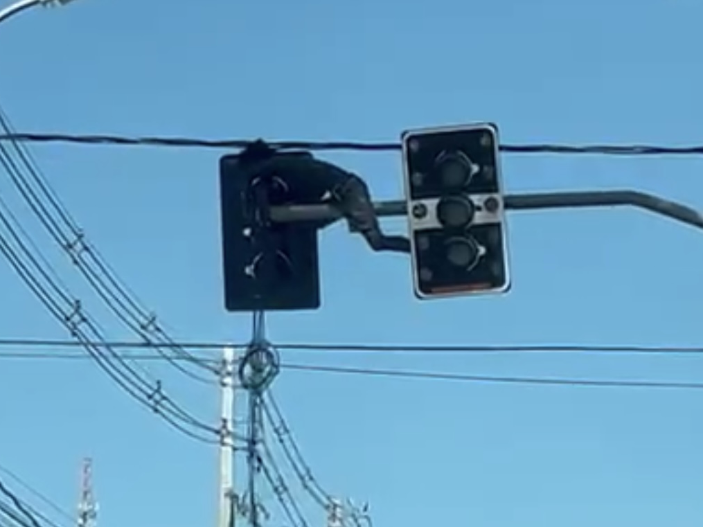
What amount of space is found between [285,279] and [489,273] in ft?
3.30

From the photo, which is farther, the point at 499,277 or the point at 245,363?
the point at 245,363

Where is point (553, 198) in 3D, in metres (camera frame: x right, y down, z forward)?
(1.00, -0.32, 10.11)

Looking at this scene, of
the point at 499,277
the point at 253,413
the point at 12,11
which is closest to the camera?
the point at 499,277

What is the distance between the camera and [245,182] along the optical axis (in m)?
9.99

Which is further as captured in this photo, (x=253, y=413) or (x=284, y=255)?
(x=253, y=413)

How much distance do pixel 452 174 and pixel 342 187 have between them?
58 centimetres

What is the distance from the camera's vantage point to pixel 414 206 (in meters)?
9.58

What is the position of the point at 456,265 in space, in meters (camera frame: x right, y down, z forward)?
(0.48, 0.01, 9.47)

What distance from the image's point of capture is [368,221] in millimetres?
9797

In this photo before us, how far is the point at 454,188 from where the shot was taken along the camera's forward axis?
9.59 meters

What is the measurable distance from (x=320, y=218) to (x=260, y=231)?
30 cm

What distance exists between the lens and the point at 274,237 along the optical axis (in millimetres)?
9827

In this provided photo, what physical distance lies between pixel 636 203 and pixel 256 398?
16429 mm

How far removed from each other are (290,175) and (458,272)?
3.48 ft

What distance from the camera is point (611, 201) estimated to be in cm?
1001

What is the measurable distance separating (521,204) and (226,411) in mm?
22782

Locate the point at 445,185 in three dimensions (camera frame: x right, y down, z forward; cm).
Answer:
(44, -37, 960)

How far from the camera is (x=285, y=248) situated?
983 centimetres

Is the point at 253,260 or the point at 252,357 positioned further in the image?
the point at 252,357

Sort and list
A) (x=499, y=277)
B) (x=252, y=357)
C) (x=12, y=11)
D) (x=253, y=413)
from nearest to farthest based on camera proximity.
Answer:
(x=499, y=277), (x=12, y=11), (x=252, y=357), (x=253, y=413)

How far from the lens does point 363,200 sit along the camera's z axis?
32.2 ft

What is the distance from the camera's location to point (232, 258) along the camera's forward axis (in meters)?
9.87
